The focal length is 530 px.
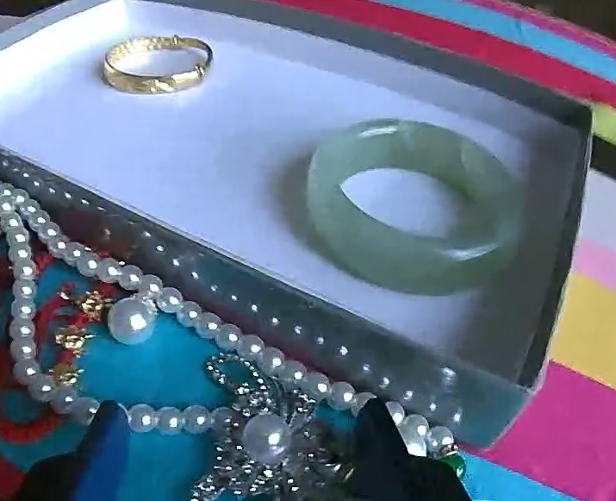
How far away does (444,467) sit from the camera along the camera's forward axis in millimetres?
90

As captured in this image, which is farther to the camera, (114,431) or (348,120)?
(348,120)

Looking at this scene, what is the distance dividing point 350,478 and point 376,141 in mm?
127

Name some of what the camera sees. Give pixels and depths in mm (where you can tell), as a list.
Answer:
- box (222, 164): 209 mm
- silver pearl brooch (265, 457): 119 mm
- pearl necklace (24, 267)

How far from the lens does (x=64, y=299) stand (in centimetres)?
15.4

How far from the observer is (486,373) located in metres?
0.118

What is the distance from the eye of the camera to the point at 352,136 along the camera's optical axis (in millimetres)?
195

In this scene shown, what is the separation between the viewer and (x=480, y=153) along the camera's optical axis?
0.197 meters

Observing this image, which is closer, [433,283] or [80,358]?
[80,358]

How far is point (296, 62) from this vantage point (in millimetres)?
280

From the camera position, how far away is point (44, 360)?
138 mm

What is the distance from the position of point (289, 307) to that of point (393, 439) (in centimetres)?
4.9

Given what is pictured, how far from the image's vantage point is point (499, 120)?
24.7cm

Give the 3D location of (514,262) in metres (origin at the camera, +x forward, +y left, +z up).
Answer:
(0.180, -0.074, -0.003)

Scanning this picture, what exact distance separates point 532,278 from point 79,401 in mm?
150

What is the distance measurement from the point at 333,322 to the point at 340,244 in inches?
1.79

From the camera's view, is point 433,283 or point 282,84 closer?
point 433,283

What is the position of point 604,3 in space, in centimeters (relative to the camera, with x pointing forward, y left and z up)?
(88.4, -62.0, 50.7)
